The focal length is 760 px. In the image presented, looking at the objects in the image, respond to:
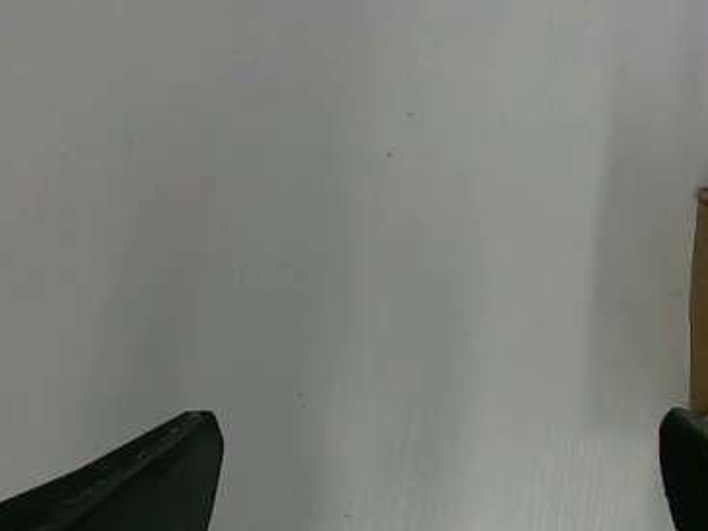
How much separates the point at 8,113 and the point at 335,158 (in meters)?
0.154

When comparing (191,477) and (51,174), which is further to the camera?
(51,174)

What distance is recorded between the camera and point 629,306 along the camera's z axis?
389 millimetres

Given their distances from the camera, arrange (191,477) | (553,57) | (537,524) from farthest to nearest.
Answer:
1. (553,57)
2. (537,524)
3. (191,477)

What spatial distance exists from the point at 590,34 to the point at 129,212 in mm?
261

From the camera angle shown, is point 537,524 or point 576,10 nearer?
point 537,524

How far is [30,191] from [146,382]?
10.5cm

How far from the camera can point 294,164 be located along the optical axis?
387 mm

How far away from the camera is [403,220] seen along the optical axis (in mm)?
386

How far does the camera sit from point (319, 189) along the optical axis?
38.5 centimetres

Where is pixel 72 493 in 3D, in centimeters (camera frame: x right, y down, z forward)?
(-3.7, 3.0, 10.2)

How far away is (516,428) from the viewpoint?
37.0cm

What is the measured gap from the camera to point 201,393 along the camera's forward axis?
1.179 ft

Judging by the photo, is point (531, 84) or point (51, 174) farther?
point (531, 84)

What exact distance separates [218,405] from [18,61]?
0.190 metres

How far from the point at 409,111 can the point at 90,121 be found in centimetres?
15.5

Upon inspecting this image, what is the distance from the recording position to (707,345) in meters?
0.378

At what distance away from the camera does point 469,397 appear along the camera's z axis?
0.371m

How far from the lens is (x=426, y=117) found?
398 mm

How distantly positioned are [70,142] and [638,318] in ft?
0.971

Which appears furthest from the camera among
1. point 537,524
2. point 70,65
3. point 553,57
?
point 553,57

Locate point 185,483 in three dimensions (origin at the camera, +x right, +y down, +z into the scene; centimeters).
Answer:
(-2.9, 3.8, 13.1)

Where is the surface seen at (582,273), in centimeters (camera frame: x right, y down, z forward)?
(12.0, 0.4, 38.9)
